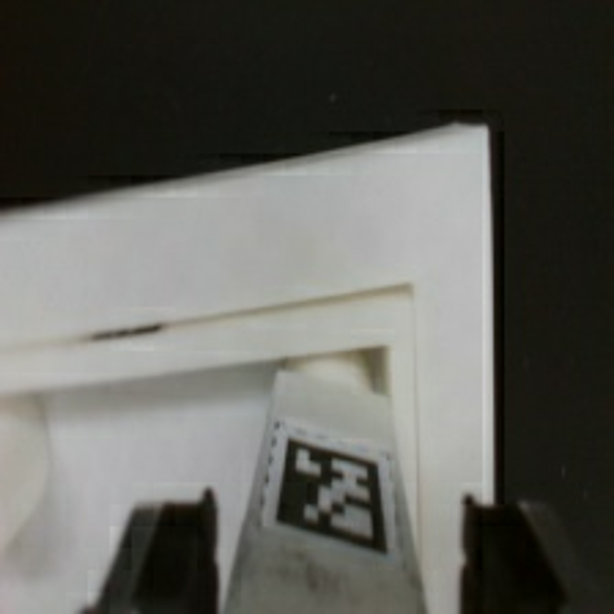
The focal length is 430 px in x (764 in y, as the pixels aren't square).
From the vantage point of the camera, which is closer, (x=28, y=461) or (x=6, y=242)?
(x=6, y=242)

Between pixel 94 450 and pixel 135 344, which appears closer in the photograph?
pixel 135 344

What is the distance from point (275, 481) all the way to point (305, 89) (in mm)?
77

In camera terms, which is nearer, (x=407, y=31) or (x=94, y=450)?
(x=407, y=31)

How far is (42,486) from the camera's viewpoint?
152mm

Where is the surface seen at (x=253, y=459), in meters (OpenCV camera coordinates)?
(-0.020, 0.031, 0.150)

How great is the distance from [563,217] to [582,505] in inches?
2.27

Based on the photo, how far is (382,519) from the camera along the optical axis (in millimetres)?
83

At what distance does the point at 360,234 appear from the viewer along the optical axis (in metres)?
0.114

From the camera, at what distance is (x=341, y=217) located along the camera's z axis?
0.372ft

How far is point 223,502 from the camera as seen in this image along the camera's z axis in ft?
0.502

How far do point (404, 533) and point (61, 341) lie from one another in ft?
0.318

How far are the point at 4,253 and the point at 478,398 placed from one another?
0.131m

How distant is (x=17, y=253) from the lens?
0.386ft

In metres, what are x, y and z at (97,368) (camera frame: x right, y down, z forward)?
(-0.059, 0.010, 0.120)

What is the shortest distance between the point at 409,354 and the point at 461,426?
18 mm

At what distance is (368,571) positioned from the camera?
0.241ft

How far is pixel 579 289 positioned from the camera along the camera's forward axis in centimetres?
14.0

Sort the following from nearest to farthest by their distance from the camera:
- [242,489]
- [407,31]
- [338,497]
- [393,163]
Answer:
[338,497] → [393,163] → [407,31] → [242,489]

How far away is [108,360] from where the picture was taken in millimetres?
120

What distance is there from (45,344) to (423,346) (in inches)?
4.11

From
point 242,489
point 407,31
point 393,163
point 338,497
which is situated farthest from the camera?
point 242,489

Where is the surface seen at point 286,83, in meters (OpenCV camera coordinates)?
(-0.008, -0.038, 0.135)
